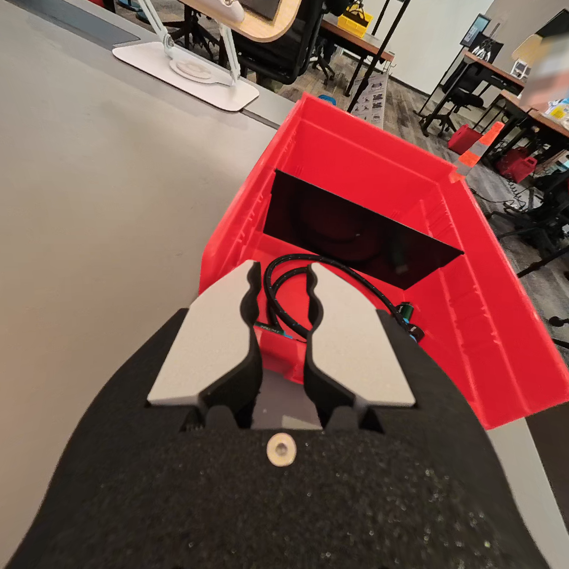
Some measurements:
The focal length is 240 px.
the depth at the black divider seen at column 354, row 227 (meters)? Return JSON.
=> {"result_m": 0.236}
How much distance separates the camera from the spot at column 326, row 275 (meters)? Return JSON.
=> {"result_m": 0.113}
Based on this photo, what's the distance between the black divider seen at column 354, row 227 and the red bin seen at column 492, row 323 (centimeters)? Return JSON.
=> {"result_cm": 13.5}
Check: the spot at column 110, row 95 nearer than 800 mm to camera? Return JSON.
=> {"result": true}
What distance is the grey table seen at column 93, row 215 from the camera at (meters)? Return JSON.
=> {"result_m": 0.216}
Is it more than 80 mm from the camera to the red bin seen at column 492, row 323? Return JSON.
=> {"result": true}
